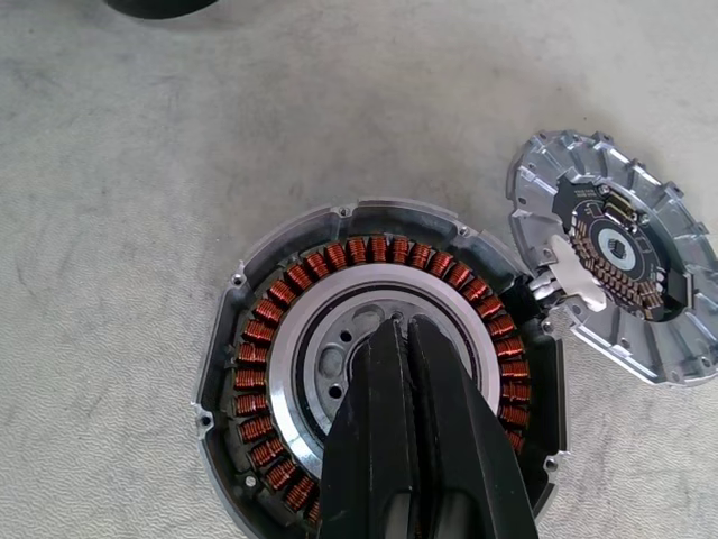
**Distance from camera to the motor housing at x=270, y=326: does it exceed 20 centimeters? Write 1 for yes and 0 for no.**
0

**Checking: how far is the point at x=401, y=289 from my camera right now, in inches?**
4.3 inches, roughly.

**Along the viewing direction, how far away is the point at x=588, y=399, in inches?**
5.4 inches or so.

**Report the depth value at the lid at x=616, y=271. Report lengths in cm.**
The lid at x=616, y=271 sits about 13.5 centimeters away.

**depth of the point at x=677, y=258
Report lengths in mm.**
150 millimeters, roughly.

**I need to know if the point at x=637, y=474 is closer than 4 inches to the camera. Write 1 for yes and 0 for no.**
0

